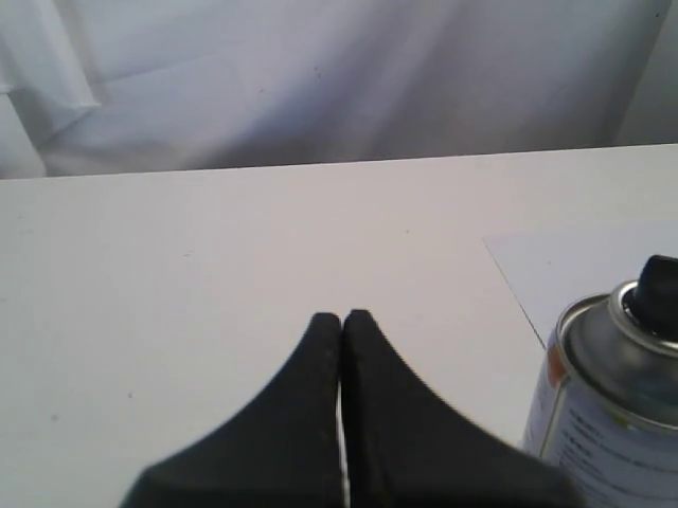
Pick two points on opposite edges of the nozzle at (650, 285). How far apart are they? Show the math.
Real size ~ 2.2 cm
Endpoints: (650, 257), (650, 333)
Apparent size = 333 - 257 = 76 px
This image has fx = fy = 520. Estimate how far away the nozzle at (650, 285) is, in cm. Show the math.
Distance from the camera = focal length * real size / apparent size = 520 * 2.2 / 76 = 15.1 cm
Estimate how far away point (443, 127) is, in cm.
74.6
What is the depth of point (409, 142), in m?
0.750
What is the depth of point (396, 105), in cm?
71.5
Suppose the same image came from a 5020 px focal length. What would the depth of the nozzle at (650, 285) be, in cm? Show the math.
Distance from the camera = focal length * real size / apparent size = 5020 * 2.2 / 76 = 145.3 cm
